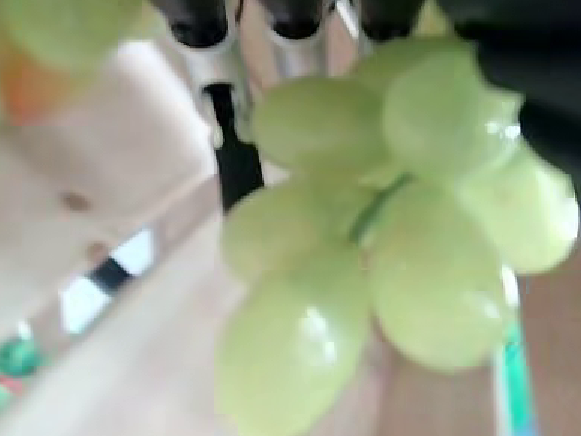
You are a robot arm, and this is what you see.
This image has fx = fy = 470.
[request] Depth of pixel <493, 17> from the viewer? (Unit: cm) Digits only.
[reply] 5.3
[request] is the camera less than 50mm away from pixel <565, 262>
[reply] no
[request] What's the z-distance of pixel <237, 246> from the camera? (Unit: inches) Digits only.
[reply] 4.2
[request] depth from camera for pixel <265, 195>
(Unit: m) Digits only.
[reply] 0.107
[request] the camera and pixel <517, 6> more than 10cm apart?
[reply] no
